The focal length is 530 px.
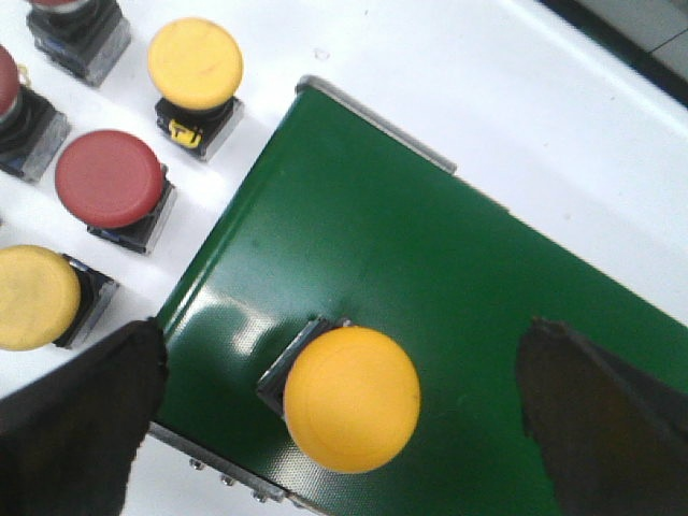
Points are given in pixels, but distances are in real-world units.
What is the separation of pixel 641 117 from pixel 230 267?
11.76 inches

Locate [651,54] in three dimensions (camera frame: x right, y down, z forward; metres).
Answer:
(0.205, -0.120, 0.355)

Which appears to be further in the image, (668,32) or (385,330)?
(668,32)

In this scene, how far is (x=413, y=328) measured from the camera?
0.23 metres

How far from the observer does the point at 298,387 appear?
15.0 centimetres

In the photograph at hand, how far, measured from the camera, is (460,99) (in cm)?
32.8

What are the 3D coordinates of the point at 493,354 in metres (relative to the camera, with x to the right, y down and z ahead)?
(0.066, 0.053, 0.234)

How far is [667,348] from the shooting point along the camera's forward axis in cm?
25.4

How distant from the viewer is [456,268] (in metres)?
0.24

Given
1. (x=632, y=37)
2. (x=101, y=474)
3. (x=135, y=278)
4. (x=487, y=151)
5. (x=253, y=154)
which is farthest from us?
(x=632, y=37)

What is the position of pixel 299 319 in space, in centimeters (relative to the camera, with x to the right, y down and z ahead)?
(-1.9, 3.5, 21.6)

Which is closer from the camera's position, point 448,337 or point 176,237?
point 448,337

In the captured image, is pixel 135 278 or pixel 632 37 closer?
pixel 135 278

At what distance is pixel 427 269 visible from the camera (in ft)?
0.76

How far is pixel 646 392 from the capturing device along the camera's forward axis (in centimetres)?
7.4

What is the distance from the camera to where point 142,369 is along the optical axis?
3.82 inches

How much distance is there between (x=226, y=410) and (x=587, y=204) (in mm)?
255

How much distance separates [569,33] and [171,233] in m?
0.28

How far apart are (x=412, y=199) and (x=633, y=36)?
0.746 feet

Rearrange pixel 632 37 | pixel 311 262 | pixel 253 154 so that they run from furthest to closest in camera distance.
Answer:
pixel 632 37, pixel 253 154, pixel 311 262

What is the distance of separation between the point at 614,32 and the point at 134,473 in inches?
15.32

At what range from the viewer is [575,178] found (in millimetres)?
338

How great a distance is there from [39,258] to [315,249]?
0.10 meters
